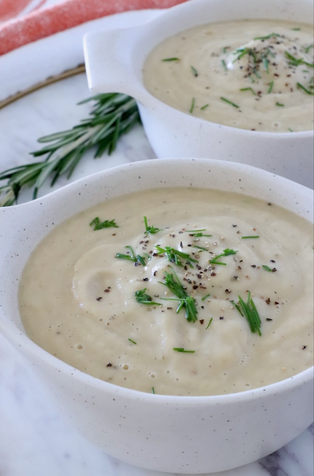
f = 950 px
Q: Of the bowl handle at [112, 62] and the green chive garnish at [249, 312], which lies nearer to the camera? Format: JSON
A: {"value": "green chive garnish"}
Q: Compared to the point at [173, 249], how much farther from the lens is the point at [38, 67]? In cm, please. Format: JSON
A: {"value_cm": 15.7}
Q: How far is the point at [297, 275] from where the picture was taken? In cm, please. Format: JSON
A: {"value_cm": 39.0}
